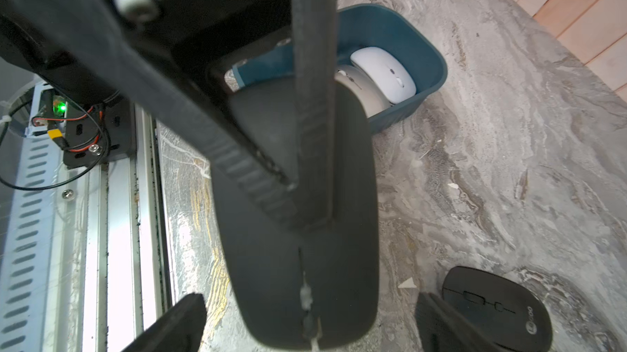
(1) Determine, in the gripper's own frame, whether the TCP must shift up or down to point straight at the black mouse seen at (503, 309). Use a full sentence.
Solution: For pointing at the black mouse seen at (503, 309), the required vertical shift in gripper coordinates is down.
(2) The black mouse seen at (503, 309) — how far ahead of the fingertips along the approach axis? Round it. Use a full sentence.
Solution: The along-axis distance from the fingertips to the black mouse seen at (503, 309) works out to 7 centimetres.
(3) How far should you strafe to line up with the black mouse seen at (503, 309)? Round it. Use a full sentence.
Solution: I need to move sideways to line up with the black mouse seen at (503, 309), and the move is 17 centimetres to the right.
